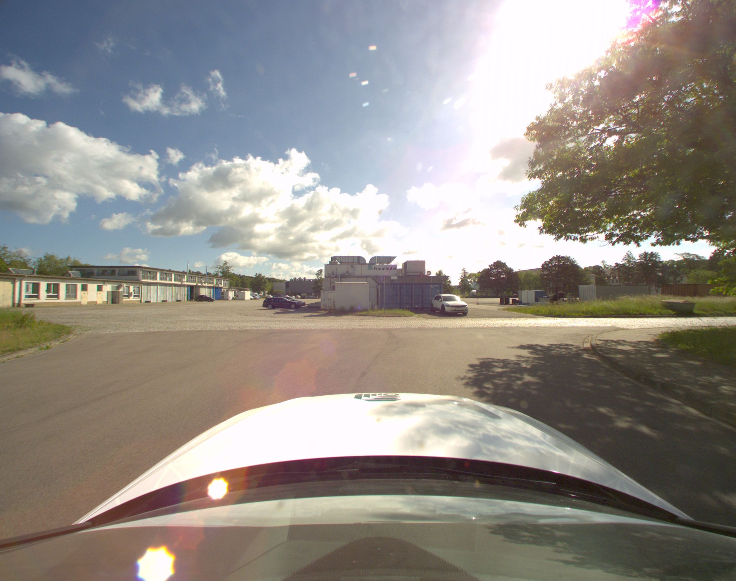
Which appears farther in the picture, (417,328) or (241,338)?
(417,328)

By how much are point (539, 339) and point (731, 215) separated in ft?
17.6

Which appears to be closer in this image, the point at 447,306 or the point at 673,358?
the point at 673,358

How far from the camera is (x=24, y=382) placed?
5.00 metres

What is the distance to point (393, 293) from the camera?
1036 inches

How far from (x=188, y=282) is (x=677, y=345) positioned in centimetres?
8643

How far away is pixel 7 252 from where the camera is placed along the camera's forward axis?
7456cm

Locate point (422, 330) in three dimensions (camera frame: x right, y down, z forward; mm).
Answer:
(2168, 1794, 12184)

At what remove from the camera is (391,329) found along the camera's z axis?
40.7 feet

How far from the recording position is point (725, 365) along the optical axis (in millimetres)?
5176

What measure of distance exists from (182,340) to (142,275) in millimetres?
62274

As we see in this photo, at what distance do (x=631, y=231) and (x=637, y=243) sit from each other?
59 cm

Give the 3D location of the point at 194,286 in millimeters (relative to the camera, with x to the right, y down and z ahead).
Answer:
(-48883, -662, 75138)

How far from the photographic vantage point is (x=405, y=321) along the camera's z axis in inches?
671

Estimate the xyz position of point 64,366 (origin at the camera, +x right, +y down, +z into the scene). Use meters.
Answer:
(-6.91, 1.72, 6.15)

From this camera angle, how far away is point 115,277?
180ft

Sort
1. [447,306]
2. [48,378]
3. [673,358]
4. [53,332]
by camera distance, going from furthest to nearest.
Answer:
[447,306] → [53,332] → [673,358] → [48,378]

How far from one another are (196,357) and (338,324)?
870 cm

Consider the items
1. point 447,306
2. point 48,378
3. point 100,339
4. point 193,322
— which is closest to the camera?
point 48,378

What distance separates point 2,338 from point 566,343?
62.7 feet

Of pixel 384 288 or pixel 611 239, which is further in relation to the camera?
pixel 384 288

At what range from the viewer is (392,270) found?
1289 inches

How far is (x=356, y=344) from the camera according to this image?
838 centimetres
